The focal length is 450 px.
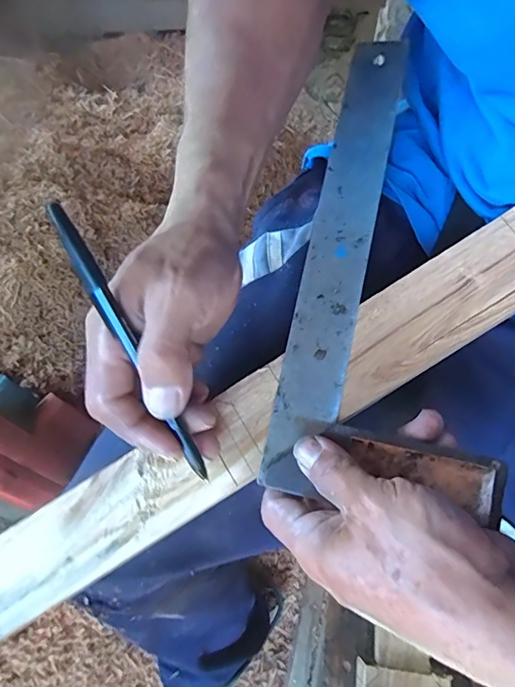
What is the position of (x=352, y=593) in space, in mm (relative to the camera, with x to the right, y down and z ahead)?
(38, 101, 184)

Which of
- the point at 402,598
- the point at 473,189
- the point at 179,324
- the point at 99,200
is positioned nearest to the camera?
the point at 402,598

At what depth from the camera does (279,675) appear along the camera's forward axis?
69.6cm

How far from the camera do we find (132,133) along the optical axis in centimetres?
94.0

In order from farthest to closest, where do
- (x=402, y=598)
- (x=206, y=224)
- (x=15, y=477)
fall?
1. (x=15, y=477)
2. (x=206, y=224)
3. (x=402, y=598)

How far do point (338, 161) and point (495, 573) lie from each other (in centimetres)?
24.0

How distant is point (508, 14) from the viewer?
0.219m

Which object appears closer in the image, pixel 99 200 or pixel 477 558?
pixel 477 558

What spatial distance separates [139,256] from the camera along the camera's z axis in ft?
0.704

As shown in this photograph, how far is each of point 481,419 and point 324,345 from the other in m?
0.150

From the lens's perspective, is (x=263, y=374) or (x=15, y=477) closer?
(x=263, y=374)

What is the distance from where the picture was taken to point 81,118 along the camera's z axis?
92.2 centimetres

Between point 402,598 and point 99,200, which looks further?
point 99,200

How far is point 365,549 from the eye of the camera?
179 millimetres

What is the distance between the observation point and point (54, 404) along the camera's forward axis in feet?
1.746

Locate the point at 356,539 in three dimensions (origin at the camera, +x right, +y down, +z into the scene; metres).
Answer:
(0.040, 0.079, 0.183)

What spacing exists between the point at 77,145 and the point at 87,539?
0.719 meters

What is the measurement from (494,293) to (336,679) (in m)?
0.290

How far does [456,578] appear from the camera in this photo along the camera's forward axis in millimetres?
162

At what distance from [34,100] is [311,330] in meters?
0.992

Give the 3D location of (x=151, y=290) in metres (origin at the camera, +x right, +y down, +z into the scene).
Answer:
(-0.048, -0.024, 0.204)

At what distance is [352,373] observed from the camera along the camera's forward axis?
256 millimetres

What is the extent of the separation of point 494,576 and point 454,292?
15.1cm
